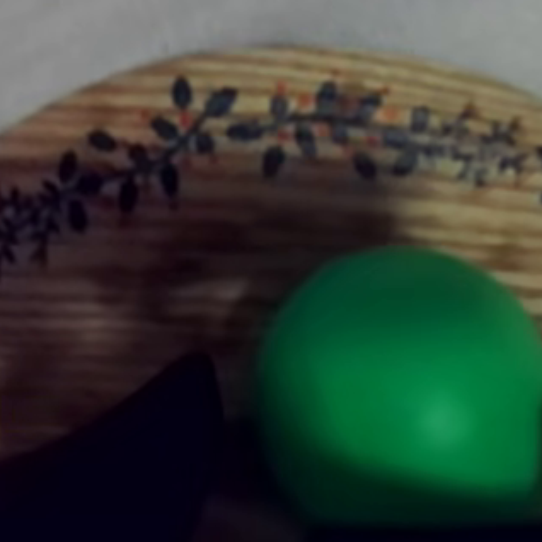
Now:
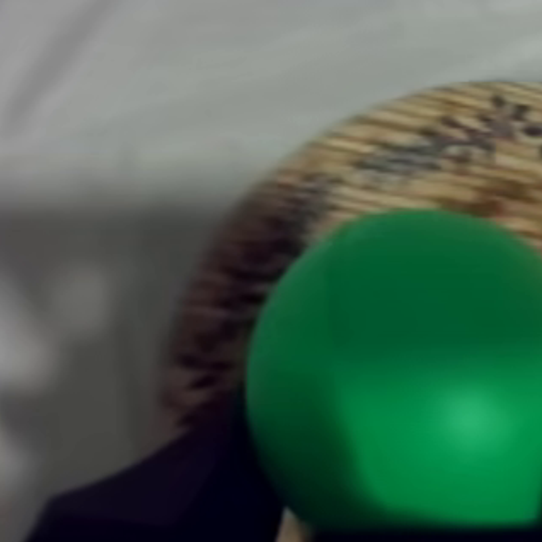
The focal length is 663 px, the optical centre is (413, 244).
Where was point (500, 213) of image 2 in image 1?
[205, 277]
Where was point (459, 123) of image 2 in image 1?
[118, 140]
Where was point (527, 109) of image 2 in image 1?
[235, 95]
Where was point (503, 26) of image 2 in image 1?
out of view
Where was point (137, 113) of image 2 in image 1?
out of view
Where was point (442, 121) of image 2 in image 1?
[89, 142]
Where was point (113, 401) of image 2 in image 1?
out of view
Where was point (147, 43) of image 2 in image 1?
out of view
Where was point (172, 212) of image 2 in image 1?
out of view
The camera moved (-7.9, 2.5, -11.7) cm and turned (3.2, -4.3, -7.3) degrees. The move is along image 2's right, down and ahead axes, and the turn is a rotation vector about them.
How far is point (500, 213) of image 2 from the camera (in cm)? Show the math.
In image 1: (205, 277)
Lens distortion: too large to triangulate
Depth by eye ≈ 28.2 cm
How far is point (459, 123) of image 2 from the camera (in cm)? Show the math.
In image 1: (118, 140)
Lens distortion: too large to triangulate
Depth by eye ≈ 27.5 cm
